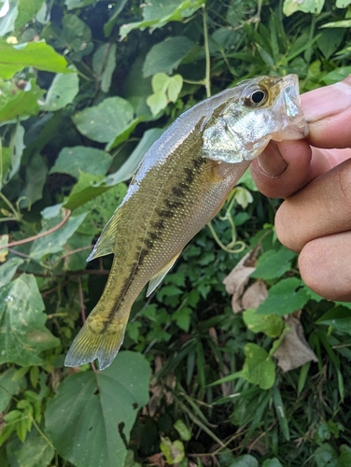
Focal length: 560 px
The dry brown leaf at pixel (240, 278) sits 39.8 cm from the camera.
